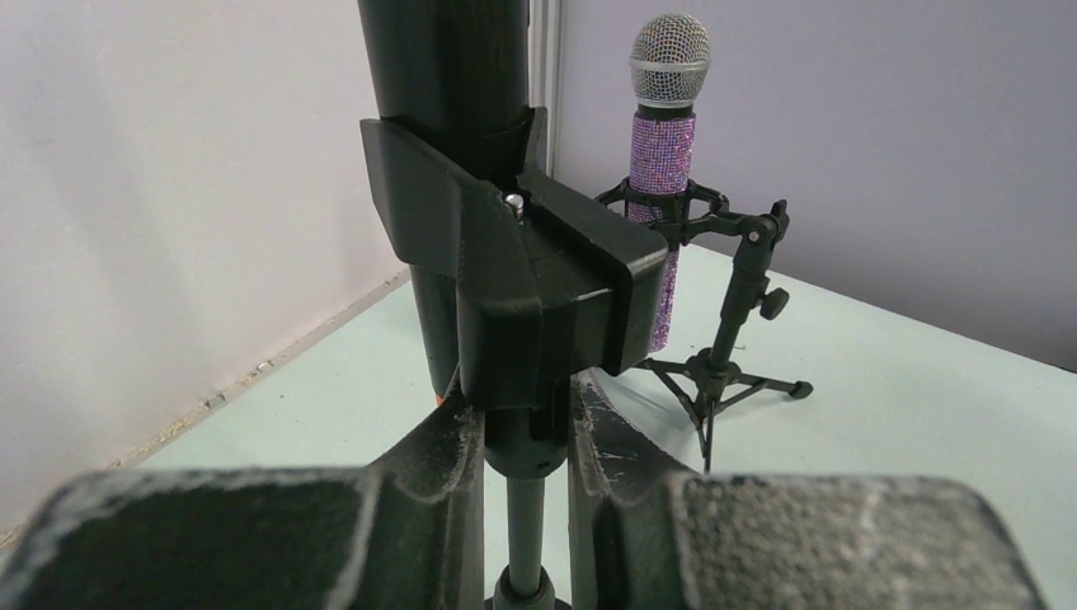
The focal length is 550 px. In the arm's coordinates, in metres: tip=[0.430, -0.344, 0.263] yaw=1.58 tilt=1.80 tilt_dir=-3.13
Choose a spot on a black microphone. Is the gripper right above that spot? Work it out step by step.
Black microphone: at (446, 45)
Spot straight below the gripper: (536, 375)
Offset right in the picture: about -0.019 m
Offset up in the picture: about 0.011 m
Picture right, in the arm's axes = (cos(yaw), sin(yaw)) = (cos(1.58), sin(1.58)) = (-0.009, 1.000)
Picture up, in the arm's axes = (-sin(yaw), cos(yaw)) = (-1.000, -0.009)
Move = offset right * picture right + offset up * picture up = -0.019 * (-0.009, 1.000) + 0.011 * (-1.000, -0.009) = (-0.011, -0.019) m
Target = tip + move = (0.430, -0.344) + (-0.011, -0.019) = (0.419, -0.363) m
Length of the move = sqrt((-0.011)^2 + (-0.019)^2) = 0.022 m
Lined up (within 0.02 m)? 0.022 >= 0.02, so no
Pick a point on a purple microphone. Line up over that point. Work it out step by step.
Purple microphone: at (671, 50)
Spot straight below the gripper: (536, 375)
Offset right in the picture: about 0.080 m
Offset up in the picture: about 0.246 m
Picture right, in the arm's axes = (cos(yaw), sin(yaw)) = (cos(1.58), sin(1.58)) = (-0.009, 1.000)
Picture up, in the arm's axes = (-sin(yaw), cos(yaw)) = (-1.000, -0.009)
Move = offset right * picture right + offset up * picture up = 0.080 * (-0.009, 1.000) + 0.246 * (-1.000, -0.009) = (-0.247, 0.078) m
Target = tip + move = (0.430, -0.344) + (-0.247, 0.078) = (0.183, -0.266) m
Length of the move = sqrt((-0.247)^2 + 0.078^2) = 0.259 m
Lined up before moving (within 0.02 m)? 0.259 >= 0.02, so no
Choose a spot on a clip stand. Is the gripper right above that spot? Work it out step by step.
Clip stand: at (711, 371)
Spot straight below the gripper: (536, 375)
Offset right in the picture: about 0.133 m
Offset up in the picture: about 0.191 m
Picture right, in the arm's axes = (cos(yaw), sin(yaw)) = (cos(1.58), sin(1.58)) = (-0.009, 1.000)
Picture up, in the arm's axes = (-sin(yaw), cos(yaw)) = (-1.000, -0.009)
Move = offset right * picture right + offset up * picture up = 0.133 * (-0.009, 1.000) + 0.191 * (-1.000, -0.009) = (-0.192, 0.131) m
Target = tip + move = (0.430, -0.344) + (-0.192, 0.131) = (0.238, -0.213) m
Length of the move = sqrt((-0.192)^2 + 0.131^2) = 0.232 m
Lined up (within 0.02 m)? 0.232 >= 0.02, so no
